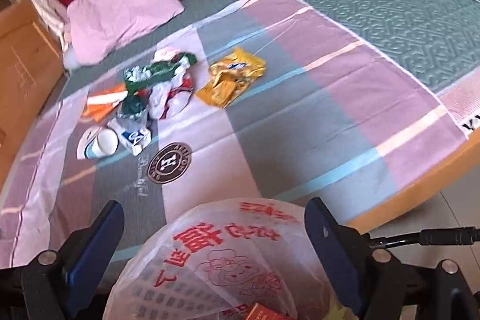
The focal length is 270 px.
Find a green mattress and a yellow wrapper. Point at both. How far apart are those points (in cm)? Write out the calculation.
Green mattress: pixel (404, 4), depth ≈ 43.9 cm
Yellow wrapper: pixel (238, 70), depth ≈ 40.6 cm
Offset in the image plane ≈ 43.5 cm
Depth offset = 43.9 - 40.6 = 3.3 cm
Straight-line distance = √(offset in the image plane² + depth offset²) = √(43.5² + 3.3²) = 43.6 cm
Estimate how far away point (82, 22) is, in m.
0.952
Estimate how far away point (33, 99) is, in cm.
84.9
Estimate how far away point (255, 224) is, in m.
0.235
